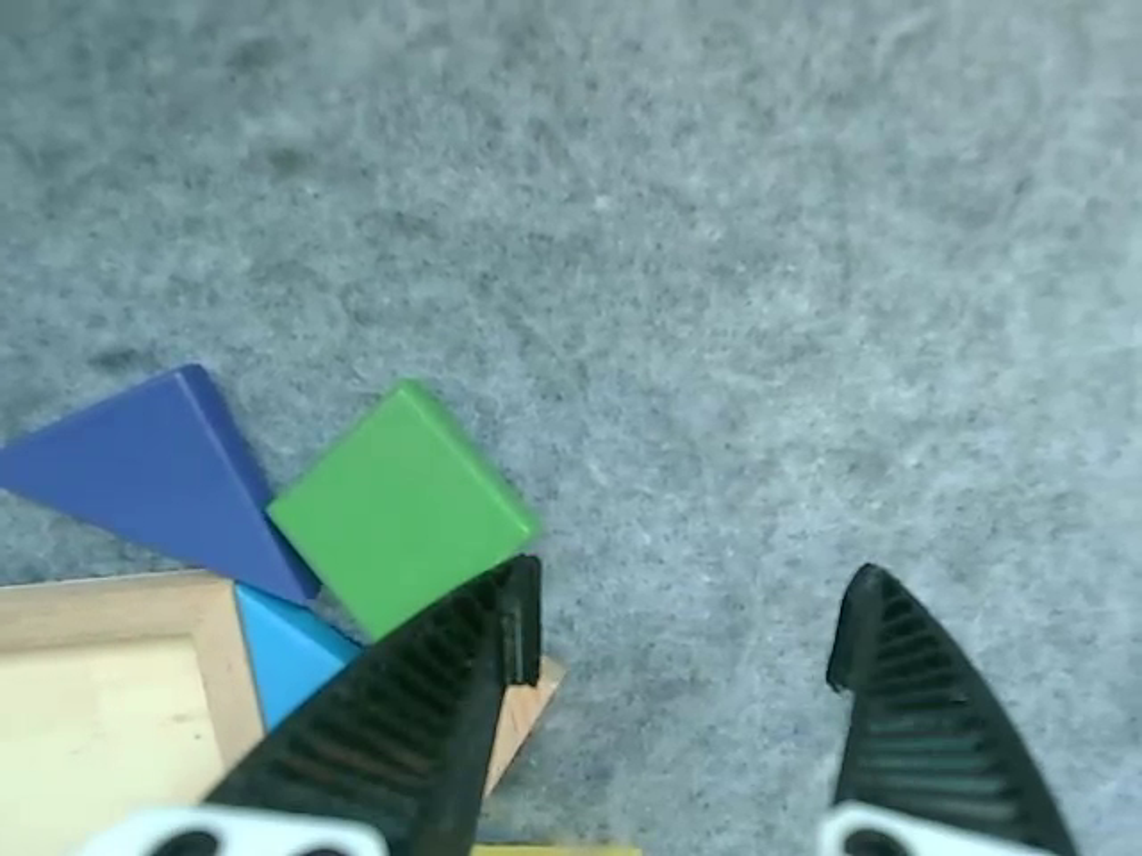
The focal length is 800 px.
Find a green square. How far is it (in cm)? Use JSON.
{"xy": [402, 509], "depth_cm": 13.8}
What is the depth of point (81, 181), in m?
0.141
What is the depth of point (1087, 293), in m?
0.133
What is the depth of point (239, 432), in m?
0.149
